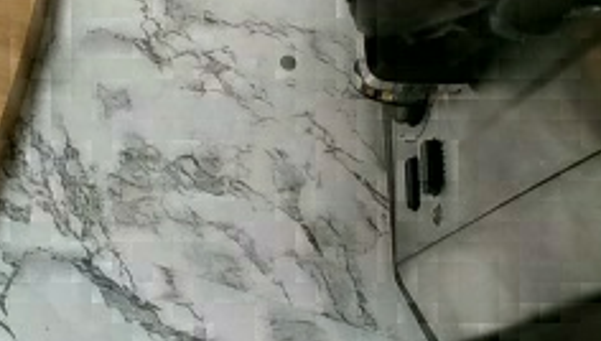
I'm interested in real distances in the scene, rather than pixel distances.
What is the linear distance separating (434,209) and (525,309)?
4.0 cm

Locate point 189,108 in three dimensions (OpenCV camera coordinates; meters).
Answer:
(-0.039, -0.022, 0.277)

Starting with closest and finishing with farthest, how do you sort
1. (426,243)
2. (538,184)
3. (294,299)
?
(538,184) → (426,243) → (294,299)

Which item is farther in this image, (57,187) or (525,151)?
(57,187)

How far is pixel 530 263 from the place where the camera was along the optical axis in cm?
17.9

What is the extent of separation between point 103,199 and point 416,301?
0.108 m

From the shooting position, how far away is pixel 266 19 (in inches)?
11.56

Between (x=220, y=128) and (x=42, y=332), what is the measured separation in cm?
9.0

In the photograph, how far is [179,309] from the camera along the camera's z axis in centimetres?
25.5

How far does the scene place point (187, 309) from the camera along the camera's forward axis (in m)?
0.256

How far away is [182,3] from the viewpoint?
289 mm

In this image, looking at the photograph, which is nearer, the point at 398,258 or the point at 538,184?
the point at 538,184

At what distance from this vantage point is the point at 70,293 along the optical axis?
25.0 centimetres

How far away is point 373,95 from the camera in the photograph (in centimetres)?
23.4

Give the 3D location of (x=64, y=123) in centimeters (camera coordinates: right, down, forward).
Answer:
(-8.0, -1.6, 26.6)

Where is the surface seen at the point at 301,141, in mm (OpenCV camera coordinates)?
(0, -10, 282)

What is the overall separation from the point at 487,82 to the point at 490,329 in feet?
0.219

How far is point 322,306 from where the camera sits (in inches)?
10.43

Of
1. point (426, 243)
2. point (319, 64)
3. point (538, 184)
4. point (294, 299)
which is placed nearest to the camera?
point (538, 184)

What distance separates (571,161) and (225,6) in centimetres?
17.0

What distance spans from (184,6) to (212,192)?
71 millimetres

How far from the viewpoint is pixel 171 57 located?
0.282m
